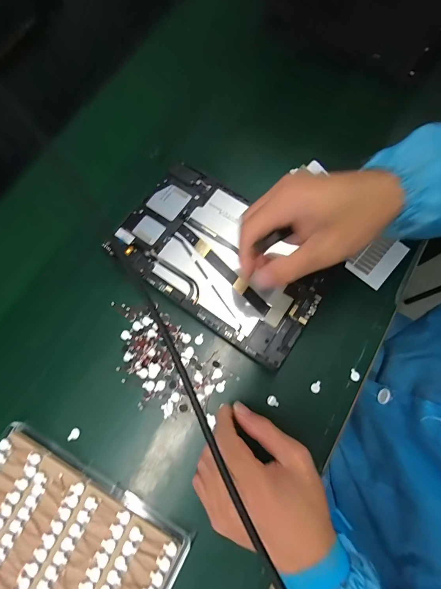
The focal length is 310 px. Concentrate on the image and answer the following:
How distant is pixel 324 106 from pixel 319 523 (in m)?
0.77

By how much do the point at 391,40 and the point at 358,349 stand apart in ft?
1.67

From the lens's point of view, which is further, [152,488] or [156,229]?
[156,229]

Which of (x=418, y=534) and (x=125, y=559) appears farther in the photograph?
(x=125, y=559)

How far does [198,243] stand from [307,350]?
17.3cm

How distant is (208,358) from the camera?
1.131 ft

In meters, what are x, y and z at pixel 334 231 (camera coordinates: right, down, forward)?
(0.083, -0.046, 0.223)

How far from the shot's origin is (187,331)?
0.35m

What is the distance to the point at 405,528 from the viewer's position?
27.3 cm

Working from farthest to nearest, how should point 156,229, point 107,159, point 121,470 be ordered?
point 107,159 > point 156,229 > point 121,470

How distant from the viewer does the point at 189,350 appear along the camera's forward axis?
13.59 inches

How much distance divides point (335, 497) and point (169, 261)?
358 millimetres

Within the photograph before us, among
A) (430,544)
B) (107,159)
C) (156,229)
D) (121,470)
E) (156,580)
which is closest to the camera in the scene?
(430,544)

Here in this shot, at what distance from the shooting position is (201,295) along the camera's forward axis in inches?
13.40

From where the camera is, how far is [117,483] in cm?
31.3

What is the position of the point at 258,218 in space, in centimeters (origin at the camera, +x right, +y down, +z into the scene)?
(2.9, -5.9, 23.9)

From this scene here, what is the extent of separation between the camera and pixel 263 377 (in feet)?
1.10

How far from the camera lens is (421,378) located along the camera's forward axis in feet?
1.15

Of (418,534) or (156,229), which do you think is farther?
(156,229)

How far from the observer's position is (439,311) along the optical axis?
39.3 cm

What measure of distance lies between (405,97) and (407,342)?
511mm

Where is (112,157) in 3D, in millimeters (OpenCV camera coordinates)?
(-288, -365, 817)

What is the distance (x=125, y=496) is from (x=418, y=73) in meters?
0.77
